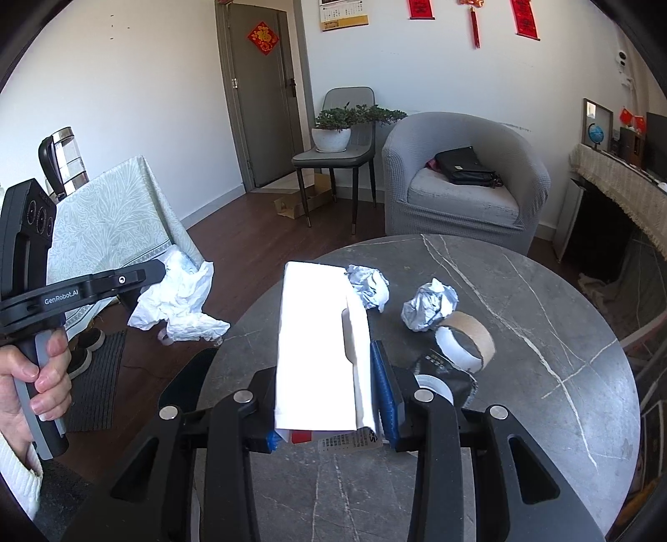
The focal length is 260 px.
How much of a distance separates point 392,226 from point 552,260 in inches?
40.00

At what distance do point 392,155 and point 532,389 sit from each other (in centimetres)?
91.6

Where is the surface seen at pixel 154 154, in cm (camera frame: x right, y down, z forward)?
(-131.5, -93.3, 137.5)

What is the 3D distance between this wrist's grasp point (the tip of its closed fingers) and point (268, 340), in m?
0.135

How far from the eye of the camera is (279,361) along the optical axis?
83 mm

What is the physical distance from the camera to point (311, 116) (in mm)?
1530

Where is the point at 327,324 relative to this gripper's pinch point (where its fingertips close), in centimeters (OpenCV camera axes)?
(-0.3, -2.0, -3.1)

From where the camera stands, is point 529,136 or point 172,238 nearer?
point 172,238

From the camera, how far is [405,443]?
6.3 cm

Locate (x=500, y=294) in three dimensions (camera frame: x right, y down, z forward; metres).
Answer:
(0.199, 0.016, 0.258)

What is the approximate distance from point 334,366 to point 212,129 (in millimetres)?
2333

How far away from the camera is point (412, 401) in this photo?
0.074m

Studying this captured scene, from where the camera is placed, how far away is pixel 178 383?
18.74 inches

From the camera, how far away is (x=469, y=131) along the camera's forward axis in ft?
3.489

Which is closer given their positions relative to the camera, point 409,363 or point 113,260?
point 409,363

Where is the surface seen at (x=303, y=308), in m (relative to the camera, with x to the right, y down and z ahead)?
(-0.012, 0.011, 0.102)

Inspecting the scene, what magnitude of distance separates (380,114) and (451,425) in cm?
146.5

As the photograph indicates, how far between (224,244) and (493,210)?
57.76 inches

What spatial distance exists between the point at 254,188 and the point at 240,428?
2.550m

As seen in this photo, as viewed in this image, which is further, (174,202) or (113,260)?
(174,202)

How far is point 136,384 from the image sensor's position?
29.30 inches

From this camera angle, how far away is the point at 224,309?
1.050 m

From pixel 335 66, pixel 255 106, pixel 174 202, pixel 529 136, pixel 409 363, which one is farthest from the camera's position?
pixel 255 106

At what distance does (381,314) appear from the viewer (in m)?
0.259

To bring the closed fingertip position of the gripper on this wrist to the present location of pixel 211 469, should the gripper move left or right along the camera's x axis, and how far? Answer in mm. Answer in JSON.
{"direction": "left", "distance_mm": 31}

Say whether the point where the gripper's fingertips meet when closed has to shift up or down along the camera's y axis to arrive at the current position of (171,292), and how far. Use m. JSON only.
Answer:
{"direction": "up", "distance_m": 0.028}

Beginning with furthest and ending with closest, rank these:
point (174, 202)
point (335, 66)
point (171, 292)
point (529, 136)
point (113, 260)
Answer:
point (174, 202)
point (335, 66)
point (529, 136)
point (113, 260)
point (171, 292)
